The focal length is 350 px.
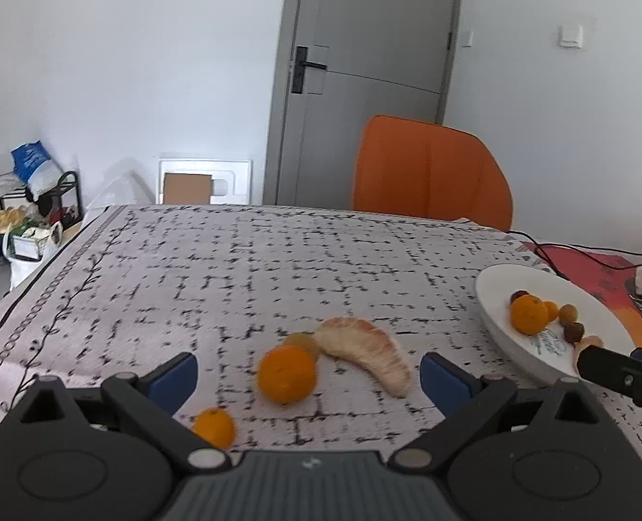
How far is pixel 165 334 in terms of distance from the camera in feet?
0.822

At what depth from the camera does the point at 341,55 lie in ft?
4.829

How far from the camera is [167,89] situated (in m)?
1.413

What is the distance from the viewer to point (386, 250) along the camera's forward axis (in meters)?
0.444

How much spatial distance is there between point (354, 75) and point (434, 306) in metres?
1.512

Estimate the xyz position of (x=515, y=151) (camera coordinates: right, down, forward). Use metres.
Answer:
(0.757, -0.431, 1.179)

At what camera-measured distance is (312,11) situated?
1.345m

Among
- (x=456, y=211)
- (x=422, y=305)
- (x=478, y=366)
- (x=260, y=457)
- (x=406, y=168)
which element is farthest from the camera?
(x=456, y=211)

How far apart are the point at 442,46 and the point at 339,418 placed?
6.172 ft

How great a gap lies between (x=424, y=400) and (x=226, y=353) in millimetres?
150

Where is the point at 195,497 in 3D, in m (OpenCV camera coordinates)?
(-0.020, 0.039, 0.046)

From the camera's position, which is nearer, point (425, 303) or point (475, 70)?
point (425, 303)

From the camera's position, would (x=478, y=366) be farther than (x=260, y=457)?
Yes

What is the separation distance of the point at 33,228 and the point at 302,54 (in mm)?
1486

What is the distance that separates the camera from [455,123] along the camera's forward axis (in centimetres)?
158.4

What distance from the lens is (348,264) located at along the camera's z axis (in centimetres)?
39.8

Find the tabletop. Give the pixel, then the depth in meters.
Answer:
(266,264), 0.374 meters

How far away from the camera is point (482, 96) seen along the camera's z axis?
4.422 ft
